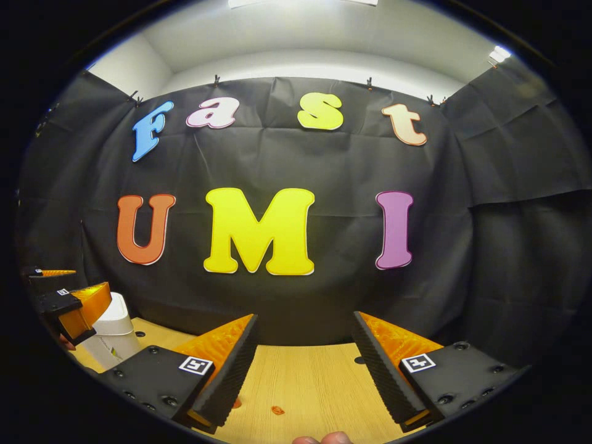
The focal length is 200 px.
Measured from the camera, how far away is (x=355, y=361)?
1.668 ft

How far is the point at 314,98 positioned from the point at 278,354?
1223mm

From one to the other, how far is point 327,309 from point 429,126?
113.4 cm

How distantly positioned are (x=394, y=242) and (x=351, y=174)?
0.311 metres

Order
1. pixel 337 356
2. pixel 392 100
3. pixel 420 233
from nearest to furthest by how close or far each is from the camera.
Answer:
pixel 337 356 → pixel 420 233 → pixel 392 100

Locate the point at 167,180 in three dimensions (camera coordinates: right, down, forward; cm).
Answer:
(-49.2, -18.3, 62.5)

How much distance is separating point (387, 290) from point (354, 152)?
1.966 ft

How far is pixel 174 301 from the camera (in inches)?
22.26

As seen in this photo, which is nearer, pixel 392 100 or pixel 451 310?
pixel 451 310

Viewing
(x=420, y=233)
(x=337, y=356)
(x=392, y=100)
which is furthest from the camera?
(x=392, y=100)

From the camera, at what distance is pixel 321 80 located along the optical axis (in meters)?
0.794

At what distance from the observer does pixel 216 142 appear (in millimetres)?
669

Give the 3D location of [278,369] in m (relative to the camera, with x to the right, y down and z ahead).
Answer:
(-0.066, 0.538, 0.471)

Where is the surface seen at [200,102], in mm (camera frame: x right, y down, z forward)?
(-471, -654, 704)

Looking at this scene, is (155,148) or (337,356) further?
(155,148)

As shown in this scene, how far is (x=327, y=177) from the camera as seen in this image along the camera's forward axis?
65.9 centimetres

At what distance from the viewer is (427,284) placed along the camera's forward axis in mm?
614

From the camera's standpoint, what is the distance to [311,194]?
63.5 cm

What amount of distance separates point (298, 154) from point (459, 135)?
3.246 ft

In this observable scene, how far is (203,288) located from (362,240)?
564 millimetres

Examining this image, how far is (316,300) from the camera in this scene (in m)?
0.593

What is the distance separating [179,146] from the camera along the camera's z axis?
651 mm

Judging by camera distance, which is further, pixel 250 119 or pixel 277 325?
pixel 250 119
